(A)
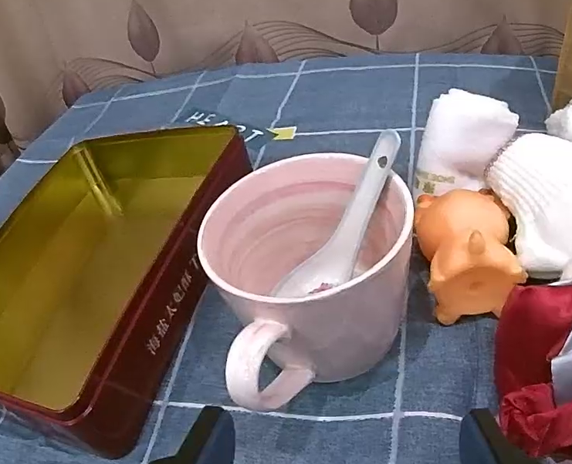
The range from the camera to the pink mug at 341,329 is 19 centimeters.
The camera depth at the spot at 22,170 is 48 centimeters.
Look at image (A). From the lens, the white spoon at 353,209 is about 23 centimeters away.
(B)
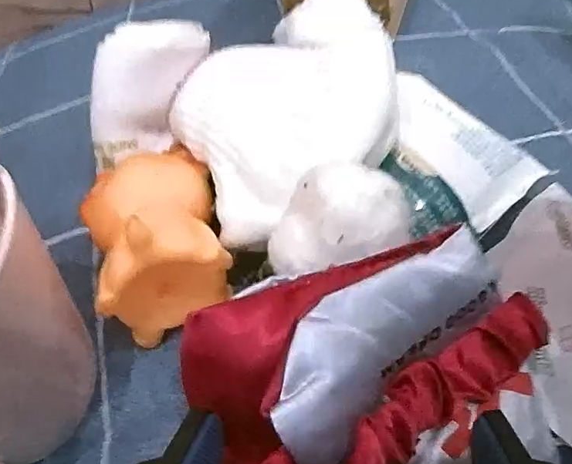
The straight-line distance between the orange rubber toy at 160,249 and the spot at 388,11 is 22 centimeters.
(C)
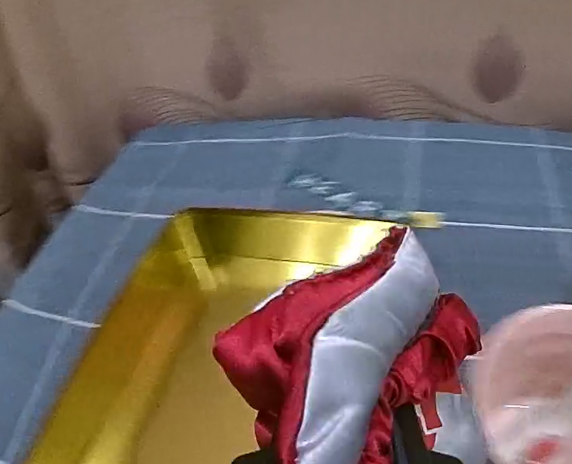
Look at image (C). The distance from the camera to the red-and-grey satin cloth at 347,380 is 10 centimeters.
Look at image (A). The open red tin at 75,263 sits 35 centimeters from the camera.
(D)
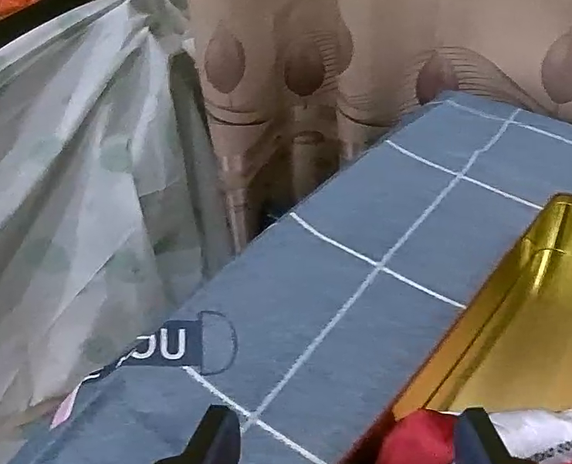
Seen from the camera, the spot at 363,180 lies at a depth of 36 centimeters.
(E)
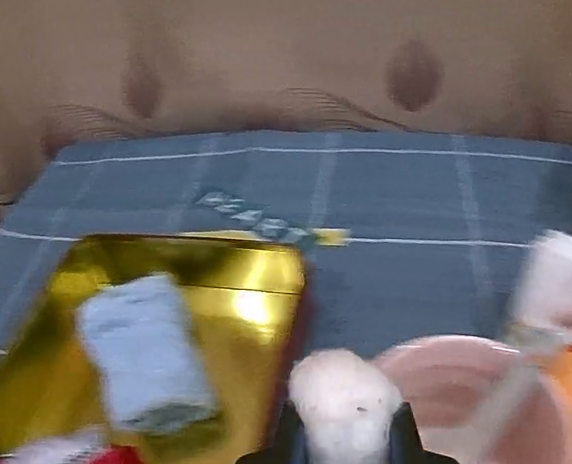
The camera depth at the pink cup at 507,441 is 18 centimeters.
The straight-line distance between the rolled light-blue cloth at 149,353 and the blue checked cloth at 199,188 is 21 centimeters.
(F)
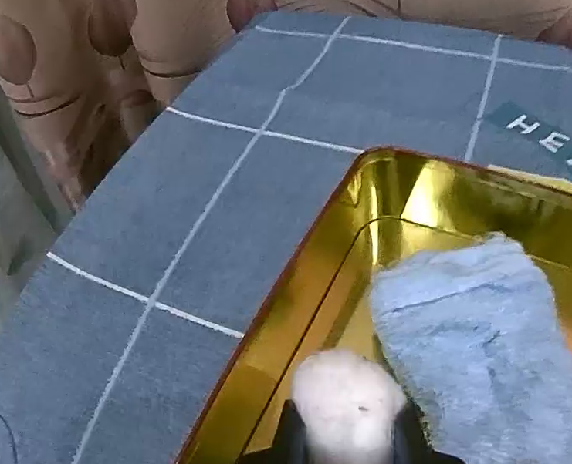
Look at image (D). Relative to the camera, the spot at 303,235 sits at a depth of 32 centimeters.
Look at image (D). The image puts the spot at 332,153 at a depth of 70 centimeters.
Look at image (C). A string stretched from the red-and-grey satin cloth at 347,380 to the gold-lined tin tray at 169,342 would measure 24 centimeters.
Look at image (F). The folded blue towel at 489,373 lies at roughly 14 centimeters from the camera.
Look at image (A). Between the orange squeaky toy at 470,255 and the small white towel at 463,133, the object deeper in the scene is the small white towel.
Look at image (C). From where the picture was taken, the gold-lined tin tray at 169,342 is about 31 centimeters away.
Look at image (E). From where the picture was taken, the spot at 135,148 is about 51 centimeters away.
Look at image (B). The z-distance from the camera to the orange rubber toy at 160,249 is 15 centimeters.
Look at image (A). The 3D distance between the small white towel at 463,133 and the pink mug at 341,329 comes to 15 centimeters.
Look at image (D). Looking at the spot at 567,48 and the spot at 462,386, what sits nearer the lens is the spot at 462,386.
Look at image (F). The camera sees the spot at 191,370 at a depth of 20 centimeters.
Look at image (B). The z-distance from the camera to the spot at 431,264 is 12 centimeters.
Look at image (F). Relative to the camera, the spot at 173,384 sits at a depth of 20 centimeters.
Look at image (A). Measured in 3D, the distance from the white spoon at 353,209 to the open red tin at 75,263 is 24 centimeters.
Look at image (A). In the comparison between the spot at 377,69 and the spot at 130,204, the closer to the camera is the spot at 130,204.
